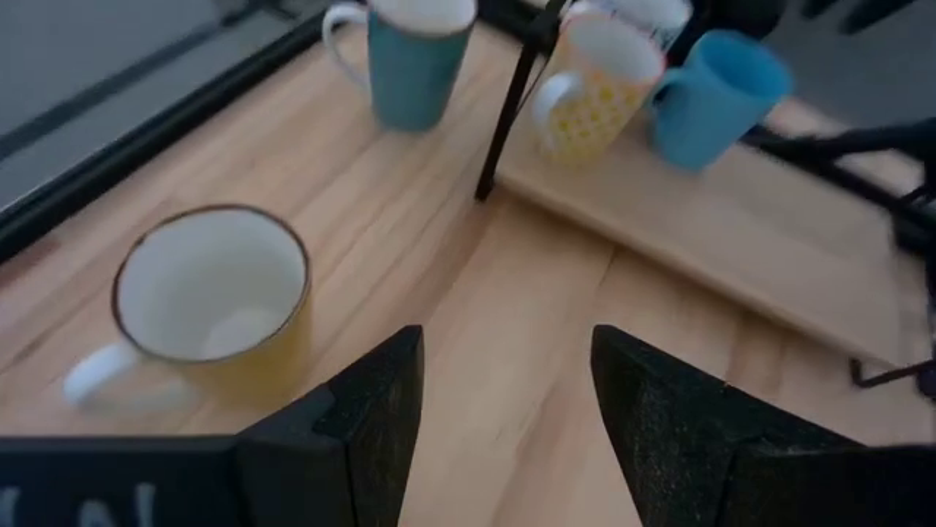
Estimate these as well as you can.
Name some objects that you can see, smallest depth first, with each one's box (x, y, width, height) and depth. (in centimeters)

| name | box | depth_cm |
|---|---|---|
| yellow mug | [64, 205, 248, 208] | 24.7 |
| yellow patterned mug | [532, 13, 133, 151] | 34.7 |
| teal mug | [322, 0, 155, 132] | 38.9 |

